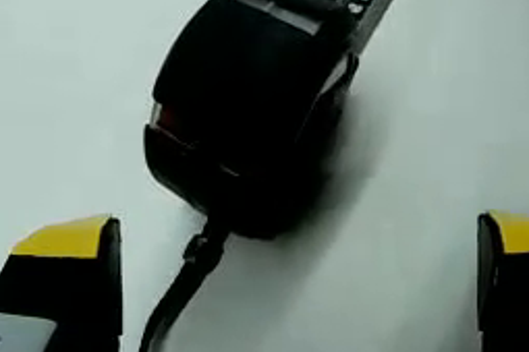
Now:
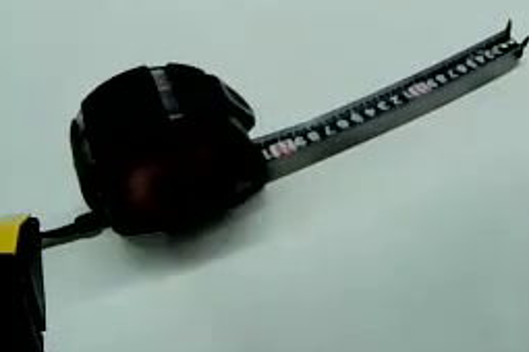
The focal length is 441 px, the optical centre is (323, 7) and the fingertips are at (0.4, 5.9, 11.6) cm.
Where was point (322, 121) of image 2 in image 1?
out of view
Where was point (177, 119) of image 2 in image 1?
[317, 31]
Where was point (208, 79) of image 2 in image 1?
out of view
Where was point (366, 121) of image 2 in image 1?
out of view
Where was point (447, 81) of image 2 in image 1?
out of view
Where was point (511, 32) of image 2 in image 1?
out of view
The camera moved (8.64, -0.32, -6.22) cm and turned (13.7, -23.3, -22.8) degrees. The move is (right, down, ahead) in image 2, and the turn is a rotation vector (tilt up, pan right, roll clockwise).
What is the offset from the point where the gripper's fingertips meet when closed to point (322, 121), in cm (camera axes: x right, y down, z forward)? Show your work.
Match in image 1: out of view, so can't triangulate
Depth by eye ≈ 25.5 cm
Right of the camera = (x - centre x) · depth / focal length = (322 - 323) · 25.5 / 441 = -0.1 cm
Down from the camera = (y - centre y) · depth / focal length = (121 - 7) · 25.5 / 441 = 6.6 cm
From the fingertips = (right, down, depth) - fingertips = (-0.1, 6.6, 25.5) - (0.4, 5.9, 11.6) = (-0.5, 0.7, 13.9) cm
Would the fingertips close on that exact spot? no
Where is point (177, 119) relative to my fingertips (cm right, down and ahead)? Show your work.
Match in image 1: (317, 31)
Lens distortion: significant, but it mostly cancels in the depth
Without the rotation = (317, 31) rotated by (-13.7, 23.3, 22.8) degrees = (472, 179)
Parallax in x = 472 - 177 = 295 px
Pixels from centre = 472 - 323 = 149 px
Depth = (focal length · move right - pixels from centre · move ahead) / parallax = (441 · 8.64 - 149 · (-6.22)) / 295 = (3810.24 - (-926.78)) / 295 = 4737.02 / 295 = 16.1 cm
Right of the camera ≈ -5.7 cm
Down from the camera ≈ 4.3 cm
From the fingertips = (right, down, depth) - fingertips = (-5.7, 4.3, 16.1) - (0.4, 5.9, 11.6) = (-6.1, -1.6, 4.5) cm
Would the fingertips close on that exact spot? no
